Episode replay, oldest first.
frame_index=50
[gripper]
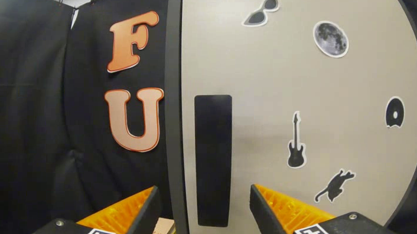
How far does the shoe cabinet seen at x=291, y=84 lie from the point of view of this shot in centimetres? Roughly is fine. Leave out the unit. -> 16
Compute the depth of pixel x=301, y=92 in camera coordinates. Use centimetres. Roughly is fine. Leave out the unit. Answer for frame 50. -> 16
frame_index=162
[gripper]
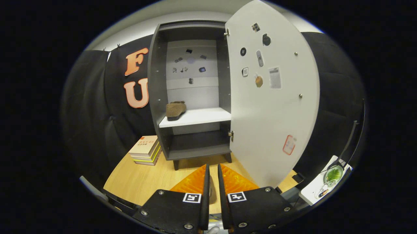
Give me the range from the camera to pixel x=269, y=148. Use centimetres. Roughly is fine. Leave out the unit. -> 24
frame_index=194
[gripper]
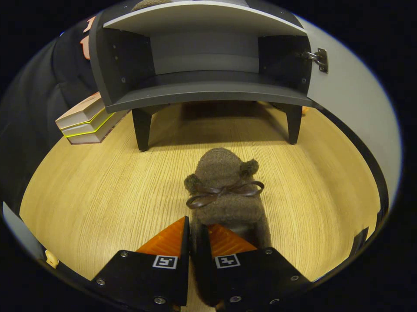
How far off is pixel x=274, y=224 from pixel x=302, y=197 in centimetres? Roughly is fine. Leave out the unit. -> 7
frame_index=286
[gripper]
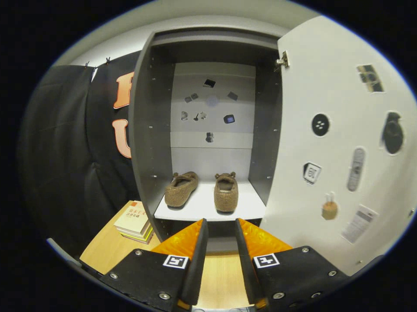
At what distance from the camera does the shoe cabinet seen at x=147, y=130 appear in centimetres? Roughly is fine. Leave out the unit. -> 35
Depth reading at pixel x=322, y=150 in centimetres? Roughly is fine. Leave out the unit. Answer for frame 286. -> 16
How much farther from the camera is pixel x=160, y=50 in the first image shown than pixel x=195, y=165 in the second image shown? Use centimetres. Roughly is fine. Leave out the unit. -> 17
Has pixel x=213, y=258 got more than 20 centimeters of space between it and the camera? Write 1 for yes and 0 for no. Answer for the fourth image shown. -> 1
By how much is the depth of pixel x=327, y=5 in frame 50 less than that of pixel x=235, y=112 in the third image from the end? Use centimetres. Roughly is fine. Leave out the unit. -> 27
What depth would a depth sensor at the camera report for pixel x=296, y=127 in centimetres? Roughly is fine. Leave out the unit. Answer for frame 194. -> 24
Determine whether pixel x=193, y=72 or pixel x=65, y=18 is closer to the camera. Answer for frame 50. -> pixel x=193, y=72
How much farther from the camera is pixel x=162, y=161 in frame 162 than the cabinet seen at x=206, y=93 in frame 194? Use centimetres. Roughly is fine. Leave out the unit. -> 41
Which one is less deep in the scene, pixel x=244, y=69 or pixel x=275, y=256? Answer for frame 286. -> pixel x=275, y=256
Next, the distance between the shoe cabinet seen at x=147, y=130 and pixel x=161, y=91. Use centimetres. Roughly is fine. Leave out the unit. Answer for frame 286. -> 18
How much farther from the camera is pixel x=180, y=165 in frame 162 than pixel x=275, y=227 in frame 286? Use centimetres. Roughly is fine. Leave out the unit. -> 27
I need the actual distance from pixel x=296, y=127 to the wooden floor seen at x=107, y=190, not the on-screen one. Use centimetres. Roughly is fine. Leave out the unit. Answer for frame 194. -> 38
